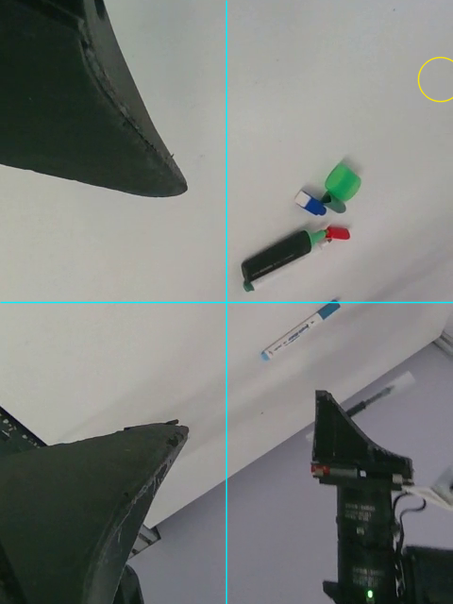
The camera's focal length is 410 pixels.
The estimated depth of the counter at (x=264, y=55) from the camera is 28 cm.
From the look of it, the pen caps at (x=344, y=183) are 38 cm from the camera.
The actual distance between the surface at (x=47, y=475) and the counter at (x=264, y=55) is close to 28 cm.
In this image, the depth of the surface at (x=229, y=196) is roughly 34 cm.
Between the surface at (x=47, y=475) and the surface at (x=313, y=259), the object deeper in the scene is the surface at (x=313, y=259).
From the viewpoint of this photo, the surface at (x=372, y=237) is 49 cm away.
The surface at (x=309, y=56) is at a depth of 29 cm.
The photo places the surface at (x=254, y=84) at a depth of 29 cm.
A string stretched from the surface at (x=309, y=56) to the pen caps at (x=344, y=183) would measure 12 cm.
